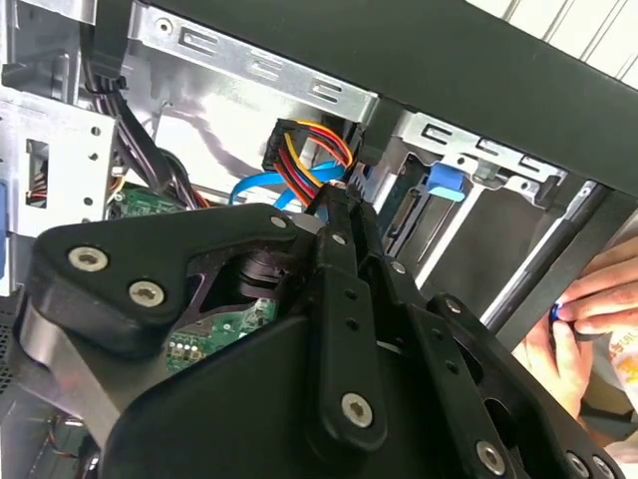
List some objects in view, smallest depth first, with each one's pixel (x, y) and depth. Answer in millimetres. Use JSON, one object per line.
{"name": "black cable bundle", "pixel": [160, 171], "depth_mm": 198}
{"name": "green circuit board", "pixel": [132, 202], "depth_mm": 315}
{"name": "green circuit board", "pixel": [188, 345], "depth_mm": 402}

